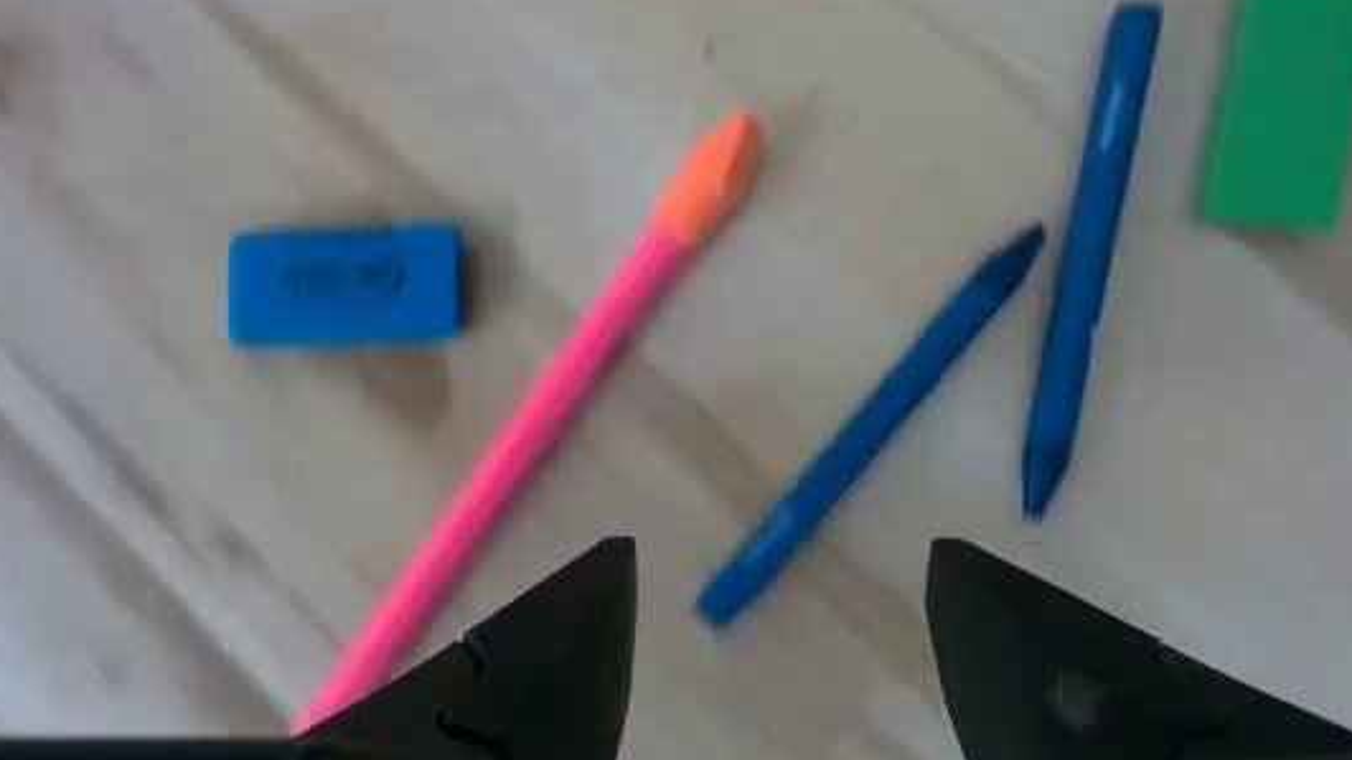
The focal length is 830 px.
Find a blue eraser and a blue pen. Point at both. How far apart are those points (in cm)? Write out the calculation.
Blue eraser: at (336, 288), depth ≈ 15.7 cm
Blue pen: at (735, 585), depth ≈ 14.8 cm
Difference in the image plane ≈ 9.4 cm
Depth difference = 15.7 - 14.8 = 0.9 cm
Distance = √(difference in the image plane² + depth difference²) = √(9.4² + 0.9²) = 9.4 cm
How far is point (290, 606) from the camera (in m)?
0.163
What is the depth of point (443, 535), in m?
0.154
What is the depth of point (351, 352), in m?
0.163
